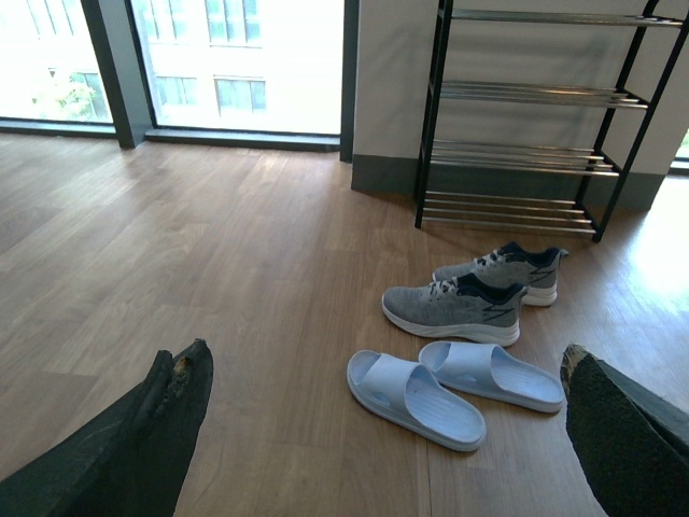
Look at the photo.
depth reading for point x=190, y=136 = 67.8 inches
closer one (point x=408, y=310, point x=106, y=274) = point x=408, y=310
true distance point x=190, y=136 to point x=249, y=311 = 45.3 inches
